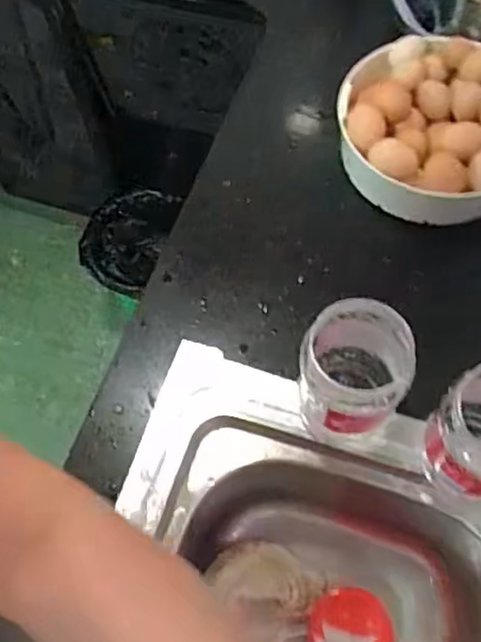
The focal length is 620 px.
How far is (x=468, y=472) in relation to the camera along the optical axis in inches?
19.29

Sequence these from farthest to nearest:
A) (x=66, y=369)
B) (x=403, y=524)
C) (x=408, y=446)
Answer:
(x=66, y=369) → (x=403, y=524) → (x=408, y=446)

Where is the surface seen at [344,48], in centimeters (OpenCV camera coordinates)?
(15.3, -40.2, 93.7)

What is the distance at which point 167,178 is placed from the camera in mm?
1313

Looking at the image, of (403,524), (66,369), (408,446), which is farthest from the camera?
(66,369)

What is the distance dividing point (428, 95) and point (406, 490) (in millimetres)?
416

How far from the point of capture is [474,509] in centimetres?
57.3

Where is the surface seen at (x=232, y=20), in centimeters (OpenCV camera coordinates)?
(-1.2, -43.8, 93.1)

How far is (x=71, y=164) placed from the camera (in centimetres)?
136.1

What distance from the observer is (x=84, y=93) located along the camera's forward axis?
116.9cm

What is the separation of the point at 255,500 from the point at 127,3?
736 millimetres

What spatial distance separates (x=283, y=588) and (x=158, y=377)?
0.269 metres

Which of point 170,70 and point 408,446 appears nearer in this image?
point 408,446

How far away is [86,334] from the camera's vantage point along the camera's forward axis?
150.7 centimetres

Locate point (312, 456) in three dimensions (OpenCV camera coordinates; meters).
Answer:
(0.070, 0.132, 0.595)

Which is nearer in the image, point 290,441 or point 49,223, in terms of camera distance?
point 290,441

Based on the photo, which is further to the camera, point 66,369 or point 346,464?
point 66,369

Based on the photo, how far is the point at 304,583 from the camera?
2.236 feet

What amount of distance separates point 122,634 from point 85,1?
93.8 centimetres

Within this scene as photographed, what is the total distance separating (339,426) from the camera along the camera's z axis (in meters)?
0.545

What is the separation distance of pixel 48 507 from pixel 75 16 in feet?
3.081

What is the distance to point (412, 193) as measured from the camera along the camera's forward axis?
641 millimetres

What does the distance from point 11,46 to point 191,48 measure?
0.353 m
